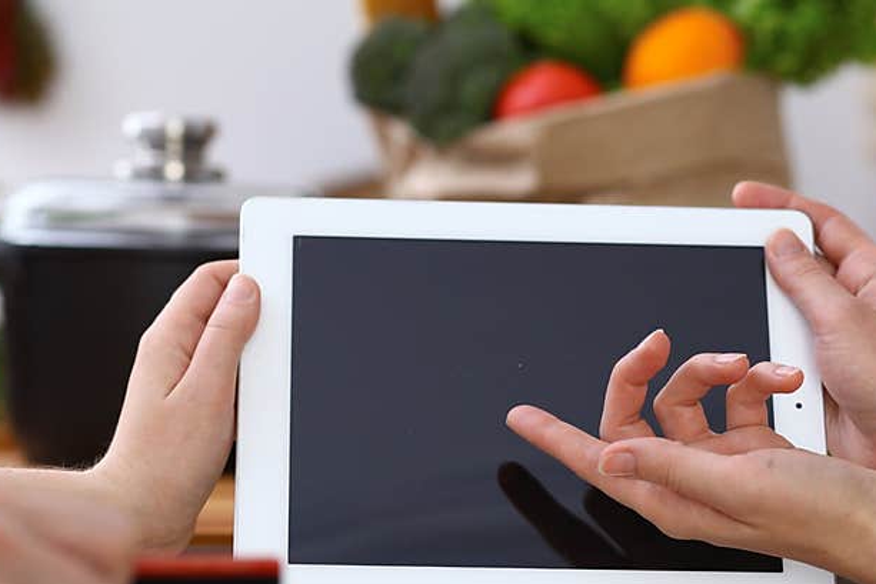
> distance camera the brown paper grocery bag
4.8 ft
> How far away does the white tablet computer at x=446, y=383 sit from the point where this was shot?
3.3 ft
